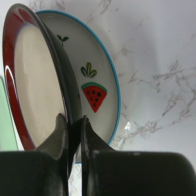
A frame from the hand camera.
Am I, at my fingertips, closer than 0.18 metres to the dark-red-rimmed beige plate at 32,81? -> yes
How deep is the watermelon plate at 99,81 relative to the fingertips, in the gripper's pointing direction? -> approximately 0.049 metres
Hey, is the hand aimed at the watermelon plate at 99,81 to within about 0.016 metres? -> no
